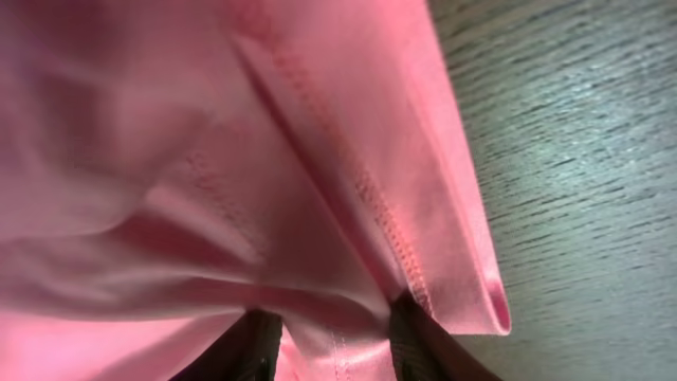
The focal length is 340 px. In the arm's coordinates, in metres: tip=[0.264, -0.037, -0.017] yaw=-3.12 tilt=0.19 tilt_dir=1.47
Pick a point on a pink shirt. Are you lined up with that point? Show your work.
Pink shirt: at (238, 174)
Going straight down, the gripper lands at: (334, 315)
Error right in the image ≈ -0.020 m
Error up in the image ≈ 0.044 m
Image right, in the arm's axes = (cos(yaw), sin(yaw)) = (cos(-3.12), sin(-3.12)) = (-1.000, -0.022)
Image up, in the arm's axes = (-sin(yaw), cos(yaw)) = (0.022, -1.000)
Move = error right × image right + error up × image up = -0.020 × (-1.000, -0.022) + 0.044 × (0.022, -1.000) = (0.021, -0.044) m
Target = tip + move = (0.264, -0.037) + (0.021, -0.044) = (0.285, -0.081) m
Distance to move = √(0.021² + (-0.044)²) = 0.049 m
Lined up (within 0.02 m)? 0.049 ≥ 0.02, so no
